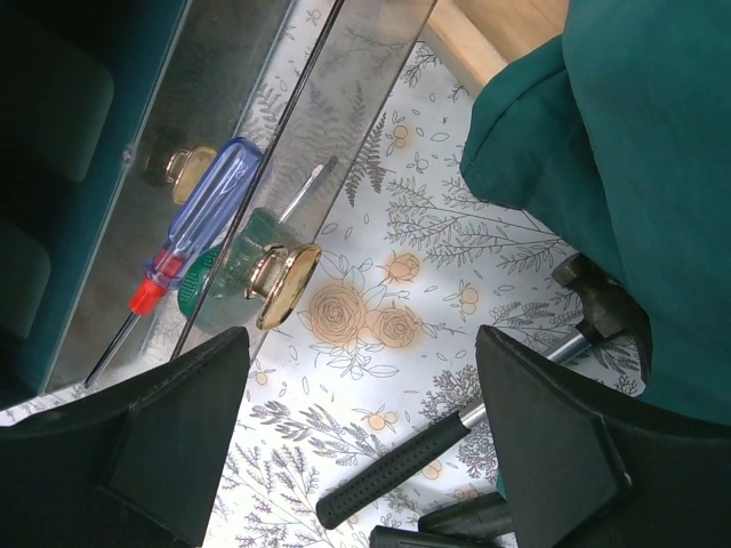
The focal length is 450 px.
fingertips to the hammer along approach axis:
58 millimeters.
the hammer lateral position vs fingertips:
Right 132 millimeters.
